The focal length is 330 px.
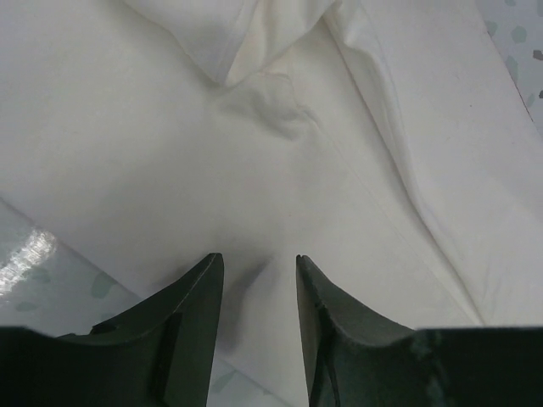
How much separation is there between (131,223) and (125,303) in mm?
37

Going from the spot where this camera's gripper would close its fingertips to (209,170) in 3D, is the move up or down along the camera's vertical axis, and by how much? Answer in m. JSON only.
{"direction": "up", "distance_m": 0.042}

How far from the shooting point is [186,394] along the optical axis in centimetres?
8.4

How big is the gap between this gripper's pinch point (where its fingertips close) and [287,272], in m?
0.034

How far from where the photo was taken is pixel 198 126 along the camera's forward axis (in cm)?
15.3

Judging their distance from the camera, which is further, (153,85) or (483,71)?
(483,71)

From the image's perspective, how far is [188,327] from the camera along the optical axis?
0.282ft

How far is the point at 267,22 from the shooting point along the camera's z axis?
148 mm

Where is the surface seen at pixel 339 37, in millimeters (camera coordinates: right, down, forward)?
(33, -88, 171)

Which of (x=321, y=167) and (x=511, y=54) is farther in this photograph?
(x=511, y=54)

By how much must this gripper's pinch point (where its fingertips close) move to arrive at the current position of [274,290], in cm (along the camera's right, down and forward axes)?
(0.7, 2.0, 2.7)

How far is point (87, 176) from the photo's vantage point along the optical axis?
138mm

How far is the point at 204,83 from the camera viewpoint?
0.152m

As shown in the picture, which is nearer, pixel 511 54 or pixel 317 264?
pixel 317 264

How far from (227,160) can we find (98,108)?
0.059 meters

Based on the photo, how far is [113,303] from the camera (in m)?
0.146

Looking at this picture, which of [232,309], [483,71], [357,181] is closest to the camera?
[232,309]

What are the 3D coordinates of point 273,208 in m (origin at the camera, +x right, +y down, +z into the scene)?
(-0.002, 0.001, 0.171)

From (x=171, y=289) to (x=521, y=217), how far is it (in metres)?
0.263

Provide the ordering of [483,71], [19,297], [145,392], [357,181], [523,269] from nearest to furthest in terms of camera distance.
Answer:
[145,392] → [19,297] → [357,181] → [483,71] → [523,269]

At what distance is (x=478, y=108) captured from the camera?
220 millimetres

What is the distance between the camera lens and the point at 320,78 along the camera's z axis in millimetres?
174

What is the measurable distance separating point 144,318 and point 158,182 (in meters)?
0.083

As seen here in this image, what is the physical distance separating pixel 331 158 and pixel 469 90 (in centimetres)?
11.4

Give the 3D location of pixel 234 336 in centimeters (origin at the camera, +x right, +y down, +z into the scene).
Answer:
(-2.2, 6.7, 17.0)

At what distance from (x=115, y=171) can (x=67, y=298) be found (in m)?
0.058

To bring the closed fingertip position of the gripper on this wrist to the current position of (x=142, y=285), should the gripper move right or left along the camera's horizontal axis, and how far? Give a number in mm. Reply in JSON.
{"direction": "left", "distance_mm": 53}
